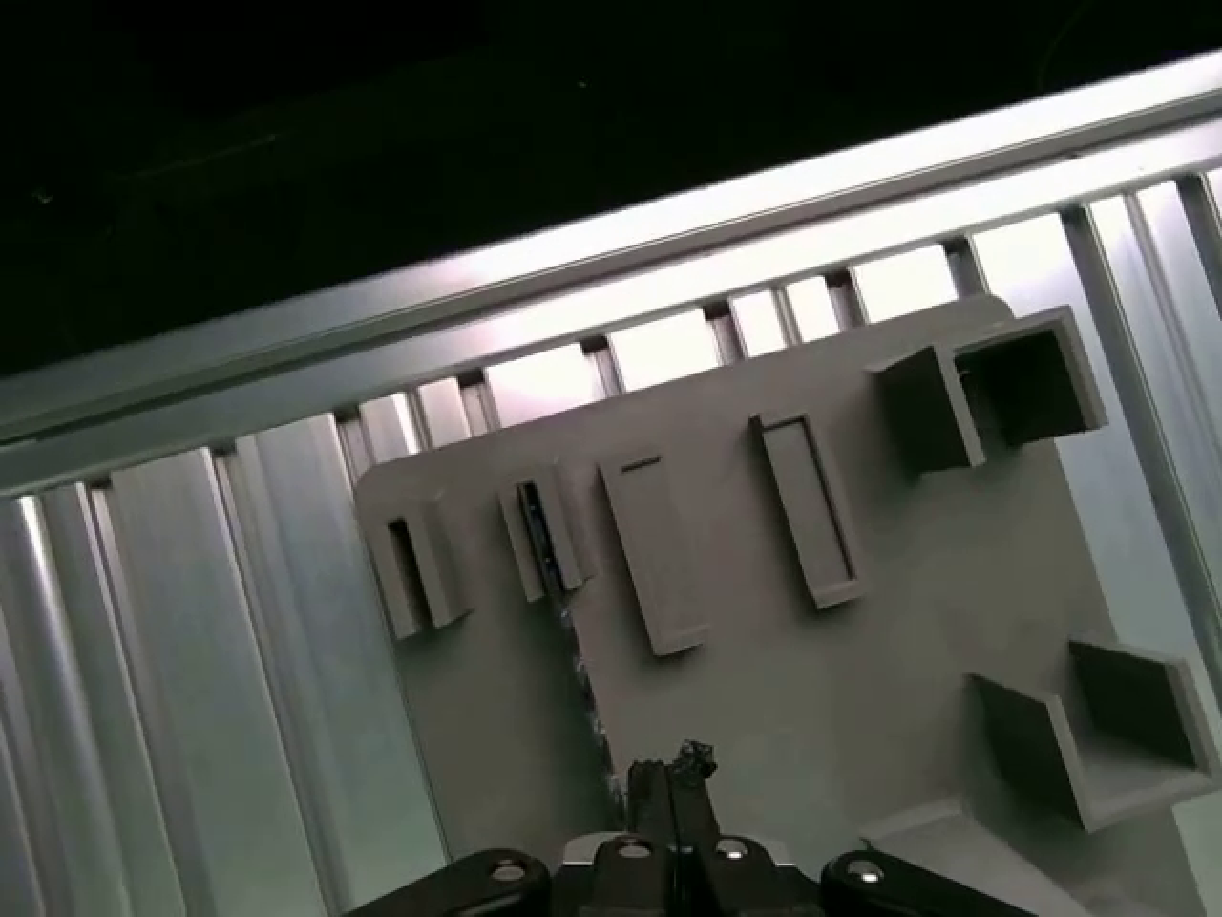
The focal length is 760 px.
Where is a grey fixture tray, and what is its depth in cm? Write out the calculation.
Position in the image: (821, 568)
Edge pixels: (432, 788), (1103, 599)
Apparent size = sqrt((1103 - 432)^2 + (788 - 599)^2) = 697 px
True size: about 20.8 cm
Depth = focal length * true size / apparent size = 760 * 20.8 / 697 = 22.7 cm
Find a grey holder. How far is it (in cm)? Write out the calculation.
Position in the image: (1114, 755)
Edge pixels: (997, 766), (1197, 695)
Apparent size = sqrt((1197 - 997)^2 + (766 - 695)^2) = 212 px
True size: about 5.4 cm
Depth = focal length * true size / apparent size = 760 * 5.4 / 212 = 19.4 cm
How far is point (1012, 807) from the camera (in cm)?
22.2
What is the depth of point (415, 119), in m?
1.010
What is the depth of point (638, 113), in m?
1.016
